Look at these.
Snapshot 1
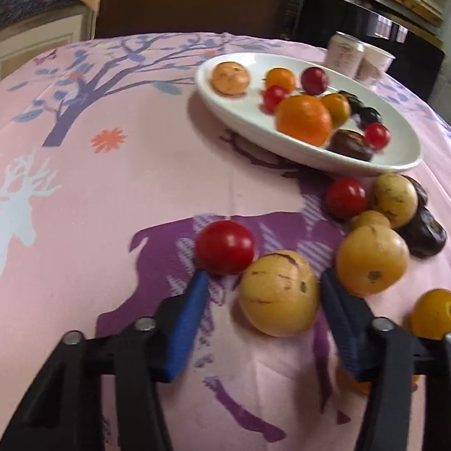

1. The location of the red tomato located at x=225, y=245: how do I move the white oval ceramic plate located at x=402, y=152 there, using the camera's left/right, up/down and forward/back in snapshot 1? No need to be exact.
Left: 168 mm, then down: 80 mm, then back: 124 mm.
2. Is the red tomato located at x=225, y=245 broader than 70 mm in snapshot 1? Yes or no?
No.
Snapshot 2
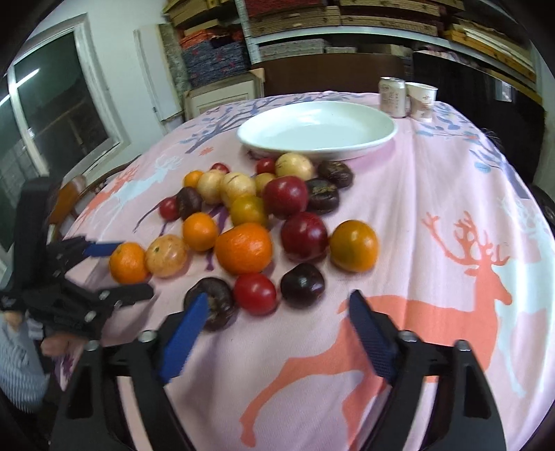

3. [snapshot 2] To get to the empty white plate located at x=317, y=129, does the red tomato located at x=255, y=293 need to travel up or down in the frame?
Up.
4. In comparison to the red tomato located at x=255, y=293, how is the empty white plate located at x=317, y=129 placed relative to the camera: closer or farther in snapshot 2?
Farther.
